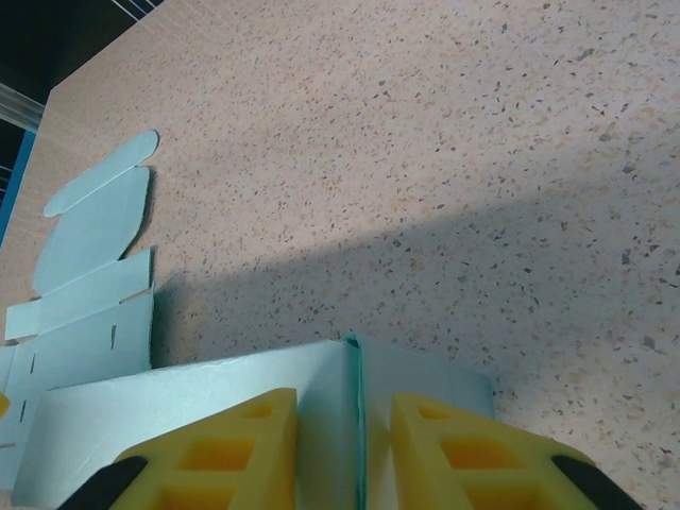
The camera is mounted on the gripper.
- Looking at this photo, what's the depth of the spot at pixel x=497, y=335, in cm?
- 17.3 centimeters
- Please give distance of the spot at pixel x=497, y=335 from the pale teal paper box @ x=171, y=408. (in cm)
- 12.7 centimeters
- Does the pale teal paper box @ x=171, y=408 or the spot at pixel x=61, y=290 sit farther from the camera?
- The spot at pixel x=61, y=290
- Compute the depth of the spot at pixel x=87, y=327 in camera coordinates. (in cm)
- 36.7 centimeters
- Identify whichever of the spot at pixel x=292, y=414 and the spot at pixel x=47, y=426 lies farther from the camera.
- The spot at pixel x=47, y=426
